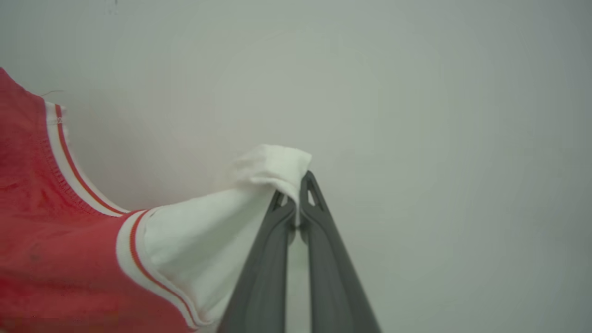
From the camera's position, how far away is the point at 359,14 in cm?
24.7

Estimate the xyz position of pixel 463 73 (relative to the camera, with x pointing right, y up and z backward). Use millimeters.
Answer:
(190, 102, -248)

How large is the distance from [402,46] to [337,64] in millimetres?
74

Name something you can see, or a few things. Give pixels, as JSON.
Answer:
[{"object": "striped collar", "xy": [70, 161]}]

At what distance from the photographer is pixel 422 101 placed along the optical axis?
0.257m

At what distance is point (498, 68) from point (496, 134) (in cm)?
7.4

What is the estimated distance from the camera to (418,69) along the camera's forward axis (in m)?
0.251

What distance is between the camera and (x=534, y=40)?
0.228 meters

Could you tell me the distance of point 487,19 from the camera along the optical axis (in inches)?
9.18

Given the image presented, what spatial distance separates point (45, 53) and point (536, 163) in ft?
2.109

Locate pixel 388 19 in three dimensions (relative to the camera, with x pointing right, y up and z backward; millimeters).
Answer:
(104, 159, -245)

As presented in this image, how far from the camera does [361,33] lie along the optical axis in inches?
9.77

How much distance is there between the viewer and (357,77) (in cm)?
25.6

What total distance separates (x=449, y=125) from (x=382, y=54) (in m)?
0.114

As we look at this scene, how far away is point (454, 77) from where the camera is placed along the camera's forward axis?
0.818 ft

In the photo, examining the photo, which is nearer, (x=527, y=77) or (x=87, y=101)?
(x=527, y=77)
